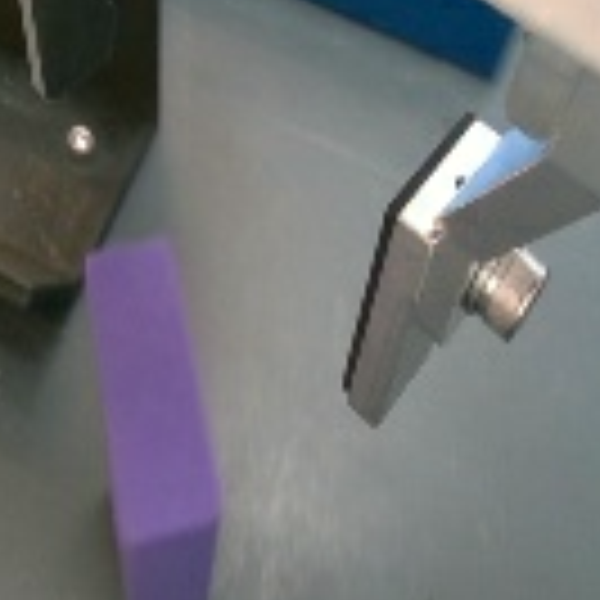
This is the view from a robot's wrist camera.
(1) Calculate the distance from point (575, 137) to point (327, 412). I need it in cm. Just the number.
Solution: 18.2
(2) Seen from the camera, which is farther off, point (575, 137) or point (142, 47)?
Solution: point (142, 47)
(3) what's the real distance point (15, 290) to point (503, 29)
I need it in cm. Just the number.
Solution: 23.4
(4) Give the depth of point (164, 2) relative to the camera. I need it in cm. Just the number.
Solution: 34.3
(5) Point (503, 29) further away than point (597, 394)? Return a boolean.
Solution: True
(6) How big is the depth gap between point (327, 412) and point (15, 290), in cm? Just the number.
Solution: 4.3
